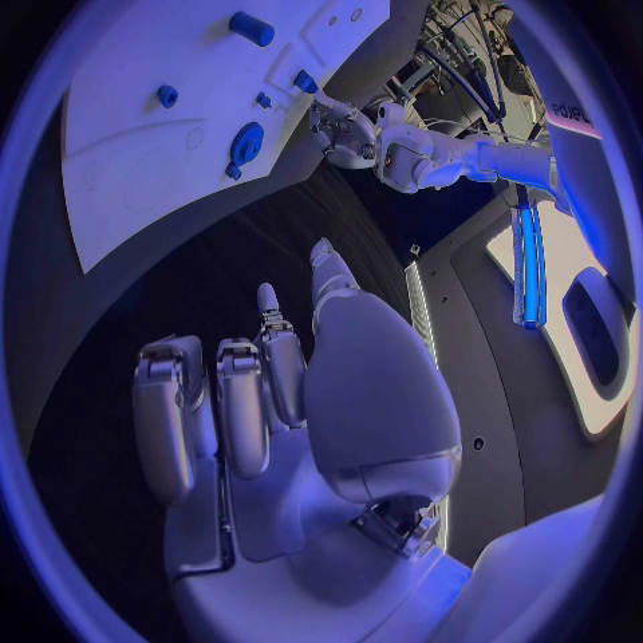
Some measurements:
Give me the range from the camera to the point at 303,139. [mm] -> The point at 303,139 is at a depth of 393 mm.
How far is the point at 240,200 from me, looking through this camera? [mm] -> The camera sees the point at 240,200 at a depth of 372 mm.
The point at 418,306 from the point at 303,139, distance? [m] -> Straight-line distance, the point at 418,306 to the point at 303,139: 2.286 m.
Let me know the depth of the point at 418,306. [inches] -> From the lens, the point at 418,306 is about 86.0 in away.
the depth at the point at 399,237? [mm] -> Relative to the camera, the point at 399,237 sits at a depth of 2645 mm.
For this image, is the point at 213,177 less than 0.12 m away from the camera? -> nope
